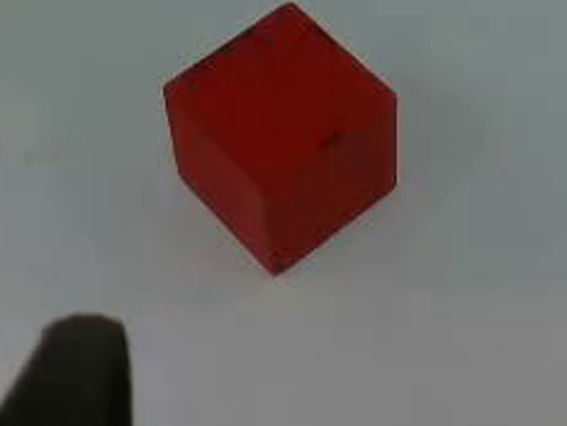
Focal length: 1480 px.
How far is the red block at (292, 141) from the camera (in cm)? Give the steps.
Physical span: about 6.5 cm
Opposite edges: (221, 47), (352, 220)
Span in pixels = sqrt((352 - 221)^2 + (220 - 47)^2) = 217 px
Distance = focal length * physical span / span in pixels = 1480 * 6.5 / 217 = 44.3 cm
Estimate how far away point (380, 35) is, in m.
0.491
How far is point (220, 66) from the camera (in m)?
0.425
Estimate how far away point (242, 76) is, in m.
0.423
